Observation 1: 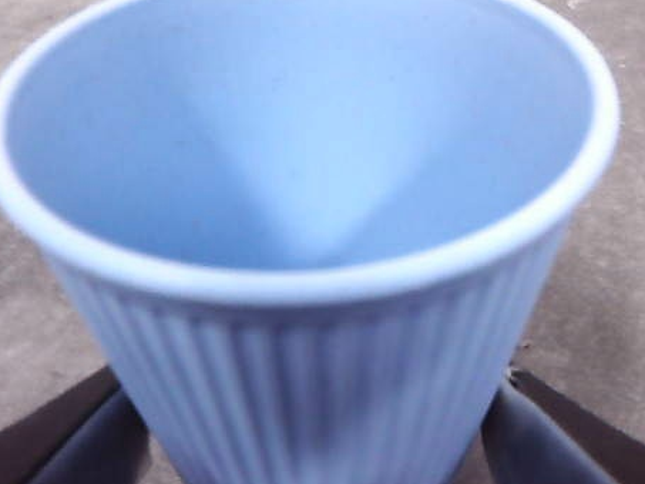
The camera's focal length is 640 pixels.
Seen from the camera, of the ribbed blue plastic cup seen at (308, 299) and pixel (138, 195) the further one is pixel (138, 195).
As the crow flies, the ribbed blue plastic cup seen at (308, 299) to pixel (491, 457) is 84 mm.
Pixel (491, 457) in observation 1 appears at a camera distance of 127 mm.
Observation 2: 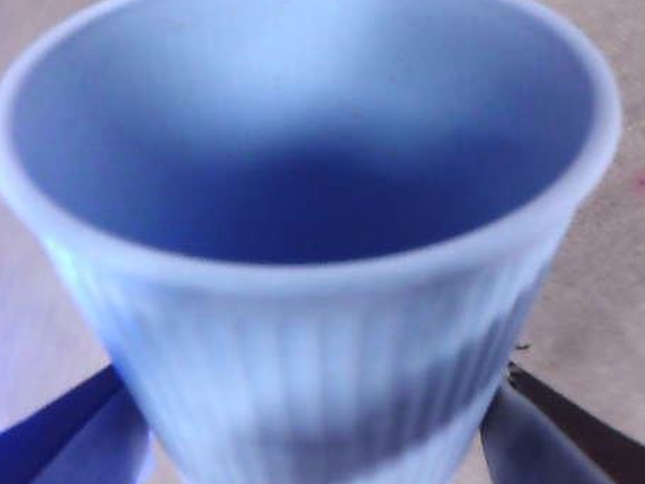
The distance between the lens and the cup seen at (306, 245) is 138 mm.
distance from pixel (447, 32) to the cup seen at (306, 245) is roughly 54 mm
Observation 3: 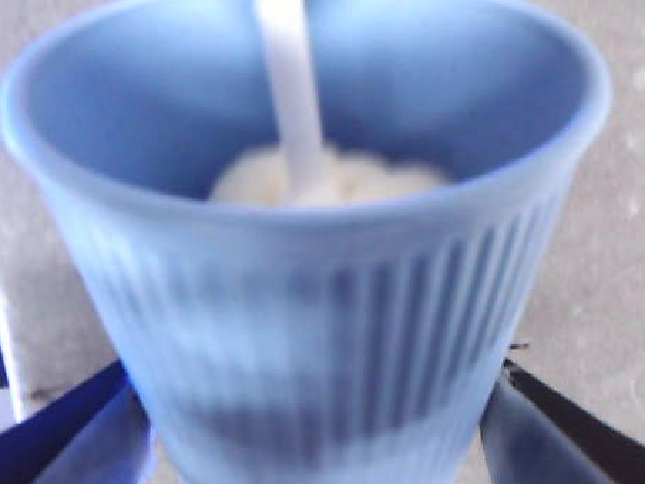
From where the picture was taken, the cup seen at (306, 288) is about 65 mm away.
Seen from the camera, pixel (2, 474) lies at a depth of 80 mm.
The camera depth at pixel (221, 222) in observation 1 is 131 mm.
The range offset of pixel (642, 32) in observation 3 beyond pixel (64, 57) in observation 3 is 128 mm.
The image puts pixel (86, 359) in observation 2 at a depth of 224 mm.
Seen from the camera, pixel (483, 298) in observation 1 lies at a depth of 68 mm.
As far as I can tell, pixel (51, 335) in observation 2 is 221 mm from the camera.
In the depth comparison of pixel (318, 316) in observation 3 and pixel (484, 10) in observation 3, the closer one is pixel (318, 316) in observation 3.
